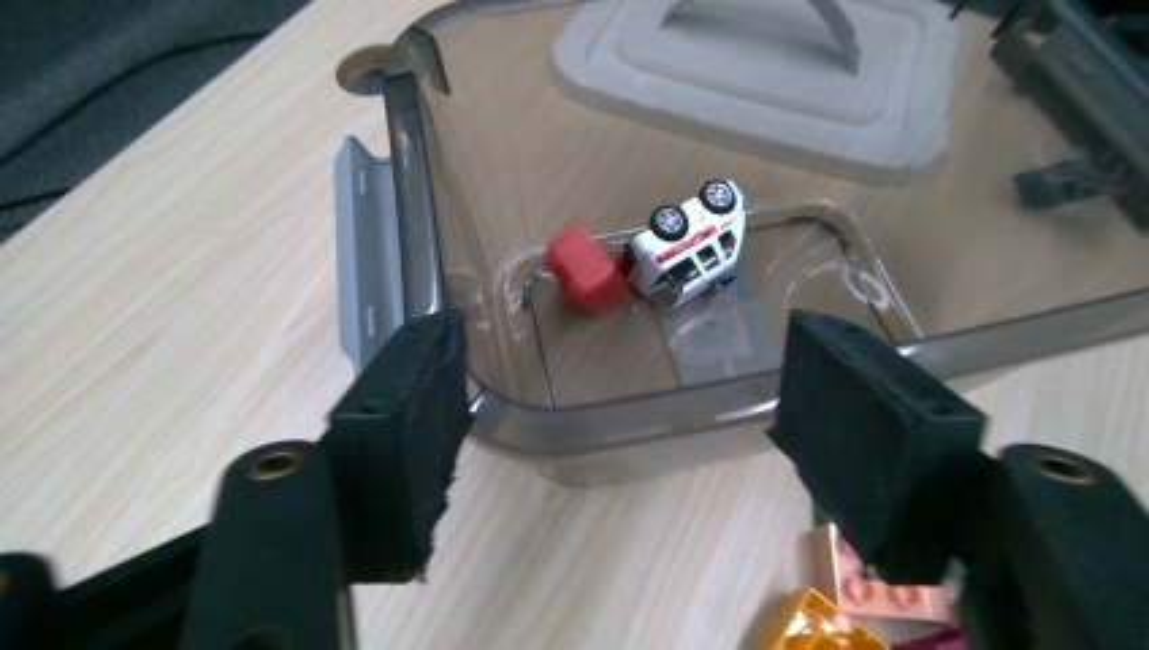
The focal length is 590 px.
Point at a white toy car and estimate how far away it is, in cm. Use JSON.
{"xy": [686, 247], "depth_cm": 26.0}
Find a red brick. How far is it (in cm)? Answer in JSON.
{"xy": [583, 269], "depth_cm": 27.5}
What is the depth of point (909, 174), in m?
0.326
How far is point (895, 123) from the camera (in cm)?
34.4
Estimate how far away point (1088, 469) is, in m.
0.065
